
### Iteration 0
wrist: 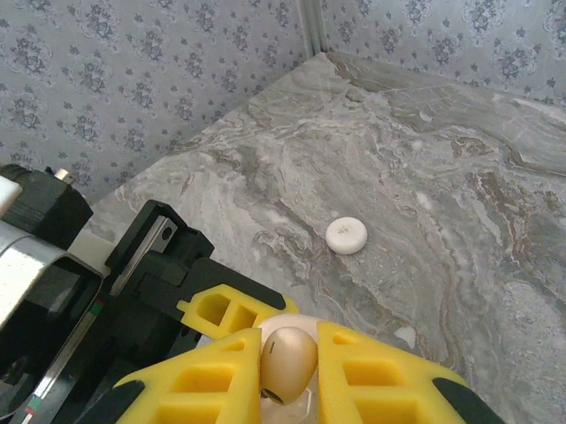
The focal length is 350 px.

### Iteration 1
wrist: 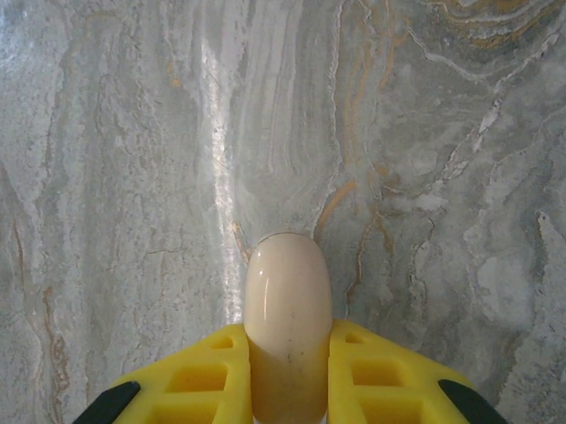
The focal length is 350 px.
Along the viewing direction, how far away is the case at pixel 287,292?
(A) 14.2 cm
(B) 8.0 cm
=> B
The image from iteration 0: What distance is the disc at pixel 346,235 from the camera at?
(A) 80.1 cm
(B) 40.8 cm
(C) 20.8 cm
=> B
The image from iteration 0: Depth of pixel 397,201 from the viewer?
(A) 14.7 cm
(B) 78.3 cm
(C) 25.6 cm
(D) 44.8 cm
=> D
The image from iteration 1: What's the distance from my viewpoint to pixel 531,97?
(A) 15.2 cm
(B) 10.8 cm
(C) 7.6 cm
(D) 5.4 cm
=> B
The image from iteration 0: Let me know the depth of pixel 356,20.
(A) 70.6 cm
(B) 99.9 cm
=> A
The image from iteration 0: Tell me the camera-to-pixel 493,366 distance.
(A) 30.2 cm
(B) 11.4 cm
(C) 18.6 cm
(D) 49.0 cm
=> A
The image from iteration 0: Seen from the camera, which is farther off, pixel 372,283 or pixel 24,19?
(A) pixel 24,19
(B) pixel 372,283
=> A
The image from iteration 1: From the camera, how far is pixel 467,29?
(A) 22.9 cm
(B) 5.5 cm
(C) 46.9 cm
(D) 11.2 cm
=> D
